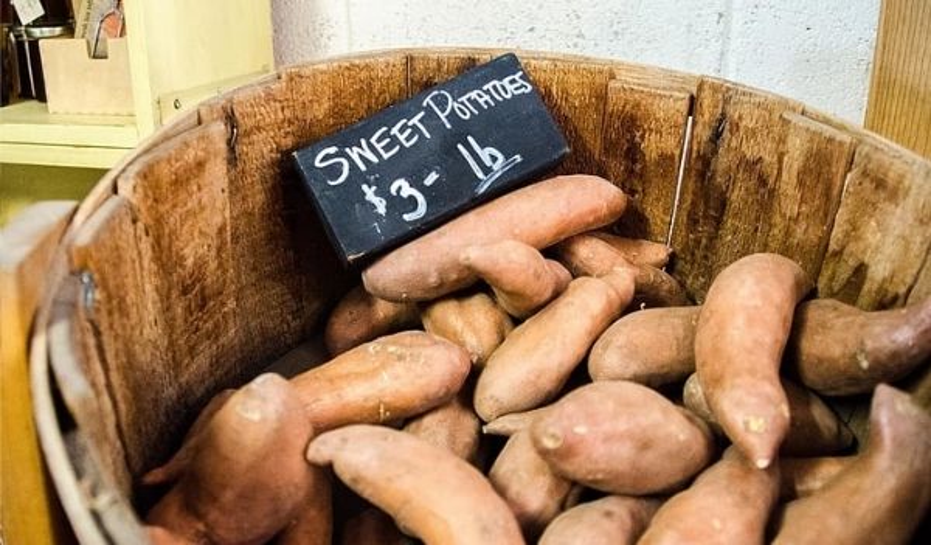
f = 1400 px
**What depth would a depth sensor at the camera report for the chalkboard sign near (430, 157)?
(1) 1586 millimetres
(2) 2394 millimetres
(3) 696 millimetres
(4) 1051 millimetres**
(4)

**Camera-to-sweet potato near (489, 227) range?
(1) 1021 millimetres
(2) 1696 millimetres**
(1)

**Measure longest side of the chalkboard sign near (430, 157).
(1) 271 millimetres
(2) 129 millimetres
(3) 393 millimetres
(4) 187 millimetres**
(4)

